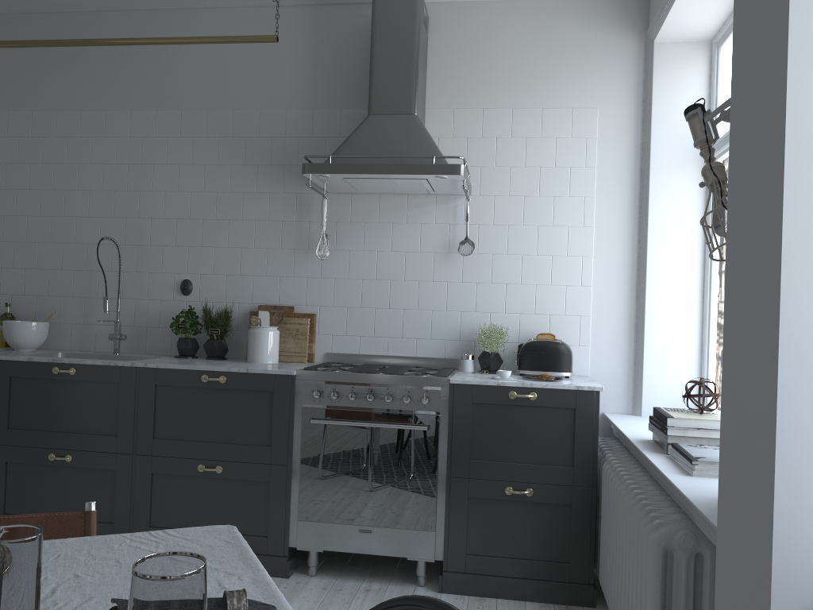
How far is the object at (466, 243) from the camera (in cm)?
394.8
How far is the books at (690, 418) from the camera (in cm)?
287.5
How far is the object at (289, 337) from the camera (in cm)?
411.7
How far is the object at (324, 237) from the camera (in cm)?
407.7
